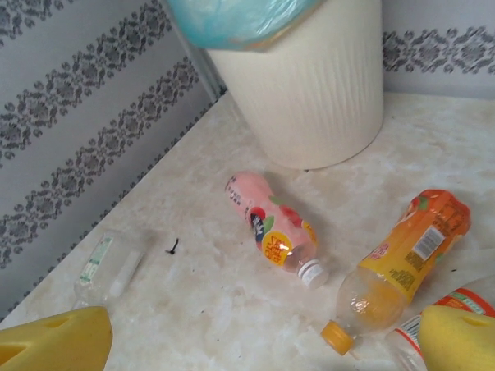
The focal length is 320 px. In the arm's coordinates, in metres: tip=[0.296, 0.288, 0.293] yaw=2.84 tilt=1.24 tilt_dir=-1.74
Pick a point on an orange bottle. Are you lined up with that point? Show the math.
Orange bottle: pixel (402, 263)
Where the gripper would land, going straight down: below the image
Offset right in the image ~ 0.066 m
Offset up in the image ~ 0.135 m
Image right, in the arm's axes = (cos(yaw), sin(yaw)) = (cos(2.84), sin(2.84)) = (-0.955, 0.297)
Image up, in the arm's axes = (-sin(yaw), cos(yaw)) = (-0.297, -0.955)
Move = offset right * image right + offset up * image up = 0.066 * (-0.955, 0.297) + 0.135 * (-0.297, -0.955) = (-0.103, -0.109) m
Goal = tip + move = (0.296, 0.288) + (-0.103, -0.109) = (0.193, 0.179) m
Length of the move = sqrt((-0.103)**2 + (-0.109)**2) = 0.150 m
Lined up (within 0.02 m)? 0.150 >= 0.02, so no
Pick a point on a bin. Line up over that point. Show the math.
Bin: pixel (304, 90)
Where the gripper would land, going straight down: below the image
Offset right in the image ~ 0.013 m
Offset up in the image ~ 0.339 m
Image right, in the arm's axes = (cos(yaw), sin(yaw)) = (cos(2.84), sin(2.84)) = (-0.955, 0.297)
Image up, in the arm's axes = (-sin(yaw), cos(yaw)) = (-0.297, -0.955)
Move = offset right * image right + offset up * image up = 0.013 * (-0.955, 0.297) + 0.339 * (-0.297, -0.955) = (-0.113, -0.320) m
Goal = tip + move = (0.296, 0.288) + (-0.113, -0.320) = (0.183, -0.032) m
Length of the move = sqrt((-0.113)**2 + (-0.320)**2) = 0.339 m
Lined up to begin with (within 0.02 m)? 0.339 >= 0.02, so no
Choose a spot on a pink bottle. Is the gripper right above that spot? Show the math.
Pink bottle: pixel (271, 230)
Where the gripper would land, going straight down: below the image
Offset right in the image ~ -0.066 m
Offset up in the image ~ 0.207 m
Image right, in the arm's axes = (cos(yaw), sin(yaw)) = (cos(2.84), sin(2.84)) = (-0.955, 0.297)
Image up, in the arm's axes = (-sin(yaw), cos(yaw)) = (-0.297, -0.955)
Move = offset right * image right + offset up * image up = -0.066 * (-0.955, 0.297) + 0.207 * (-0.297, -0.955) = (0.002, -0.217) m
Goal = tip + move = (0.296, 0.288) + (0.002, -0.217) = (0.298, 0.071) m
Length of the move = sqrt(0.002**2 + (-0.217)**2) = 0.217 m
Lined up (within 0.02 m)? 0.217 >= 0.02, so no
